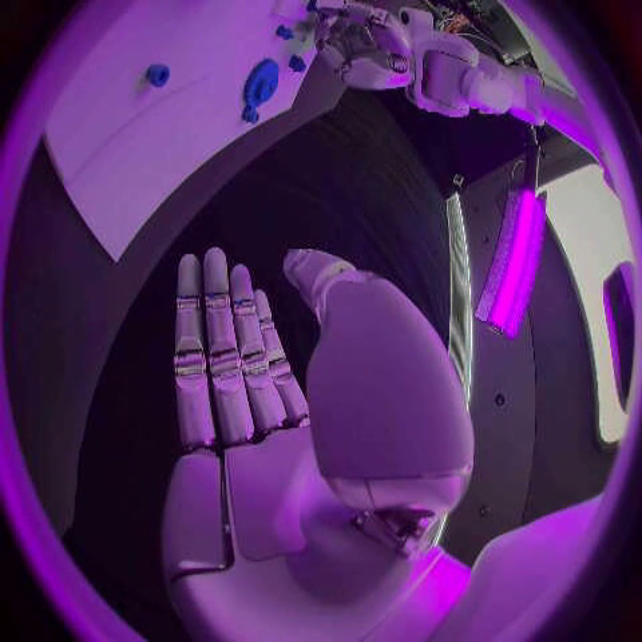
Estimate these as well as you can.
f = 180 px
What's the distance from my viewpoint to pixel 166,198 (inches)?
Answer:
6.6 inches
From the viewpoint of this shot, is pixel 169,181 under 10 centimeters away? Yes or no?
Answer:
no
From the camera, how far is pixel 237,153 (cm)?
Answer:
26.3 centimeters
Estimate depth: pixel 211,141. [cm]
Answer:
17.5 centimeters
